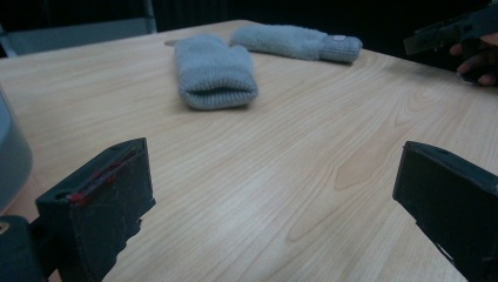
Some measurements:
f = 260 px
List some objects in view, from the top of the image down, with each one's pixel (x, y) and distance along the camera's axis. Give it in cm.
1. gray knit mitten: [290, 41], 41.8 cm
2. gray knit mitten: [213, 74], 26.0 cm

